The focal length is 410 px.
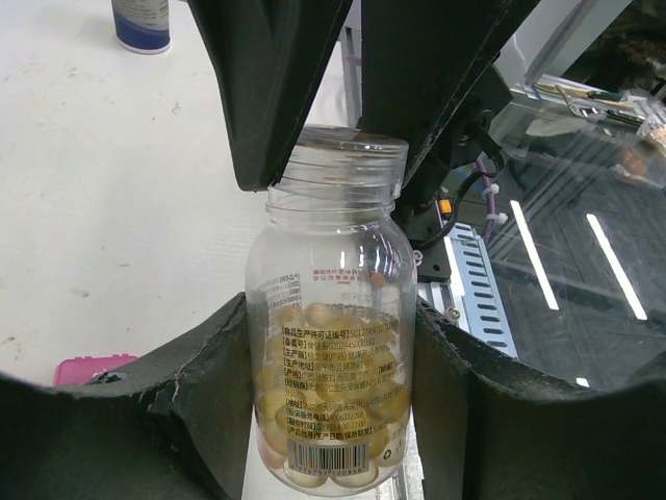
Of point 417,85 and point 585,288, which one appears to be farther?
point 585,288

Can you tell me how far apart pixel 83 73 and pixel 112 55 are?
0.040 meters

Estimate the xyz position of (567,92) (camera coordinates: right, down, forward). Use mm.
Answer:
(364, -251, 627)

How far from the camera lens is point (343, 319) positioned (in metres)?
0.101

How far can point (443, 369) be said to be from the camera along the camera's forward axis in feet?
0.300

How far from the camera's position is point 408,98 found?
4.45 inches

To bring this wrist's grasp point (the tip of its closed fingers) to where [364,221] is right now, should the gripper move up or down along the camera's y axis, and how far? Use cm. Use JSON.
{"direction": "up", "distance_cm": 2.6}

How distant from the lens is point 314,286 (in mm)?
100

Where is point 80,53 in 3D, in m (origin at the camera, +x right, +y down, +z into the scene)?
(-0.239, -0.189, 0.381)

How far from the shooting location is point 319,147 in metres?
0.093

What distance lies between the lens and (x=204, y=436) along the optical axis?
8.3 cm

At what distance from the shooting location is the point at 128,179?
313 millimetres

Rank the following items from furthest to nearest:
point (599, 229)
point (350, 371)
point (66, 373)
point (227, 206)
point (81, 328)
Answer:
point (599, 229) → point (227, 206) → point (81, 328) → point (66, 373) → point (350, 371)

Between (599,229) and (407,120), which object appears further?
(599,229)

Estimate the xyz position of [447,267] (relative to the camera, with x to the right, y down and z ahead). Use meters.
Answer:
(0.097, 0.011, 0.345)

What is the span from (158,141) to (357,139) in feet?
0.982

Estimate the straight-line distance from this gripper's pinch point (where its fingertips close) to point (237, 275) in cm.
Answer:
15.7

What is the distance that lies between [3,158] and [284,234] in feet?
0.999

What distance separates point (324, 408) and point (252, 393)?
3.0 centimetres

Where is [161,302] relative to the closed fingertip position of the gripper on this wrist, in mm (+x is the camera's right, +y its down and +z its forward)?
(-112, 13, 115)

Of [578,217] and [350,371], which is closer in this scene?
[350,371]

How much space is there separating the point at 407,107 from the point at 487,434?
3.37 inches

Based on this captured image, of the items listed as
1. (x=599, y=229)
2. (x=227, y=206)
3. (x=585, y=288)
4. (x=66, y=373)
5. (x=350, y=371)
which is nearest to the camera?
(x=350, y=371)

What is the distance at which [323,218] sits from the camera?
0.099m

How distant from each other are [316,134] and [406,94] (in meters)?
0.033

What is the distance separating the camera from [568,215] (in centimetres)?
44.8

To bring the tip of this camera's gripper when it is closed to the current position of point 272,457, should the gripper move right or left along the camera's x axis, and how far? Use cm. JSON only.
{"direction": "left", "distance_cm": 1.8}
